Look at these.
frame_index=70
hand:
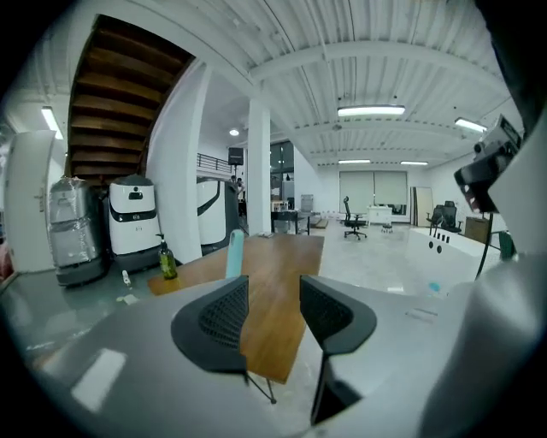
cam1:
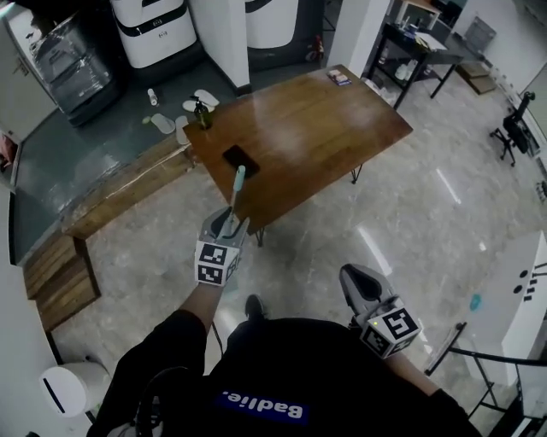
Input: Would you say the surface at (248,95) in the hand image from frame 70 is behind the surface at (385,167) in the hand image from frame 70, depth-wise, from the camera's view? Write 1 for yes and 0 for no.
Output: 0
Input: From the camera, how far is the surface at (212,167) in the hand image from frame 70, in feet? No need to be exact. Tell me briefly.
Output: Around 24 feet.
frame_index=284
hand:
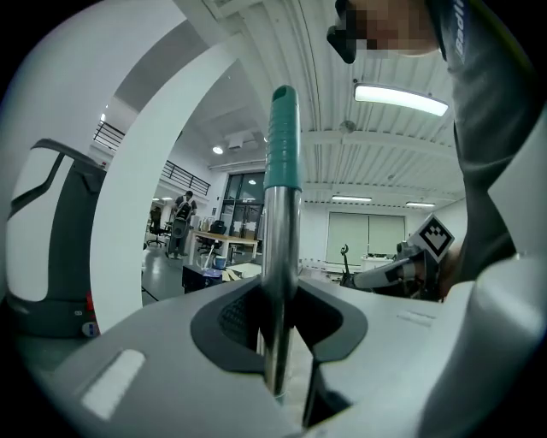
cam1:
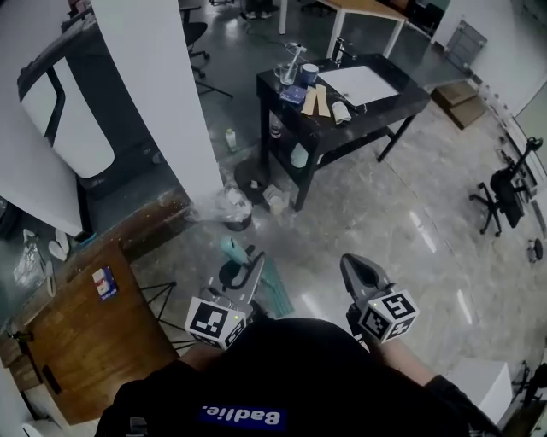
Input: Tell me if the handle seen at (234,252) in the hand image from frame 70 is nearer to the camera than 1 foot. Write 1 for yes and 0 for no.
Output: 1
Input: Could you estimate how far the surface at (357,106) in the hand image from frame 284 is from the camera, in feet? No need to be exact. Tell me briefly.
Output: About 4 feet from the camera.
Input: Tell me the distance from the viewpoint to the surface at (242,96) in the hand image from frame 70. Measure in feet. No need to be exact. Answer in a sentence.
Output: It's about 13 feet away.
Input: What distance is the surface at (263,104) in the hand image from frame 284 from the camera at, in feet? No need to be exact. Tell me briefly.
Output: Roughly 4 feet from the viewpoint.
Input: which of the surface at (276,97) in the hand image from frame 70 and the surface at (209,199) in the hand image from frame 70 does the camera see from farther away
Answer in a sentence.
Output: It would be the surface at (276,97) in the hand image from frame 70.
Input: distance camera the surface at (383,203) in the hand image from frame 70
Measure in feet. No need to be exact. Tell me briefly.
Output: Somewhere near 17 feet.
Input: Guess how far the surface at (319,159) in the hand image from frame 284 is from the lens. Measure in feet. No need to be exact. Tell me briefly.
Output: 8 feet.
